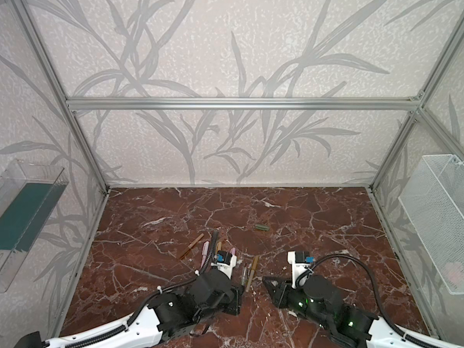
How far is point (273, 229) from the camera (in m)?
1.099
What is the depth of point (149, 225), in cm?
110.9
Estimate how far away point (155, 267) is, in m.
0.996
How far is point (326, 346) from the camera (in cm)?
82.7
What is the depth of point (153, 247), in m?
1.046
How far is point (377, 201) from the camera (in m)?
1.255
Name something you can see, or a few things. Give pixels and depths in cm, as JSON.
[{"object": "brown pen", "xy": [199, 237], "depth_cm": 107.1}]
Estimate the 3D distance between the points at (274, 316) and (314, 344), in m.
0.136
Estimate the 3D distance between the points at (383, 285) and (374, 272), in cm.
4.9
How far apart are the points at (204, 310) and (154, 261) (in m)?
0.460
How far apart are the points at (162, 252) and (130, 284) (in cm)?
15.1
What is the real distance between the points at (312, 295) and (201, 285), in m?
0.226
